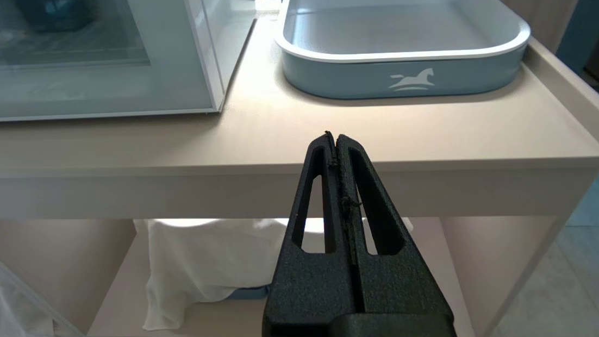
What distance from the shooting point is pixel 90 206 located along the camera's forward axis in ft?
1.473

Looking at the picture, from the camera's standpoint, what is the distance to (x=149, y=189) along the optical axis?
41.9 cm

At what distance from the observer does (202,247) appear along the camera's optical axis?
2.228 feet

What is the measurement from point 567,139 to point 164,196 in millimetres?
464

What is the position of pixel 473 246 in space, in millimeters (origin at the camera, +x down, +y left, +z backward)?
(159, -354, -710)

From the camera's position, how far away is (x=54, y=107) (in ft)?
1.437

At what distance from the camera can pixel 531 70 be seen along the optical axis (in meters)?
0.477

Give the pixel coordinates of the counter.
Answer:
(334,128)

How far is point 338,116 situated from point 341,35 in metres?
0.250

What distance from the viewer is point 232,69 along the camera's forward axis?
0.508 m

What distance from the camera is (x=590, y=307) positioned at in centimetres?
110.5

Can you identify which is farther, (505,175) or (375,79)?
(375,79)

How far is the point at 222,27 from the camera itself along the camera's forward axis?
0.462 meters

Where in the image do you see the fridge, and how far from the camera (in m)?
(87, 45), 0.387 m

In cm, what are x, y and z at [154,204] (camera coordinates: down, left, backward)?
(4.5, 18.0, -44.1)

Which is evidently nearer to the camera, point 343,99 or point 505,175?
point 505,175

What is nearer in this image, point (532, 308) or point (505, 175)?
point (505, 175)

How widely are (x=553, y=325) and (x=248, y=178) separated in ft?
3.895

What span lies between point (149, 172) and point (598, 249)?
1524mm
